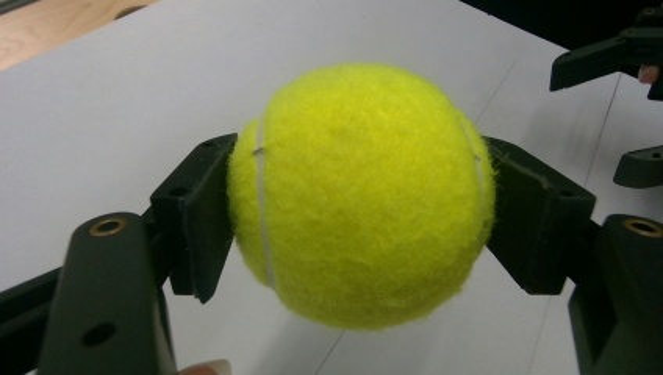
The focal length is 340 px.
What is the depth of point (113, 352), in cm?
4.7
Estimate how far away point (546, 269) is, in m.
0.080
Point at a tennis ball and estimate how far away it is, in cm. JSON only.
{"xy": [361, 191], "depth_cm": 5.5}
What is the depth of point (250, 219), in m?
0.064
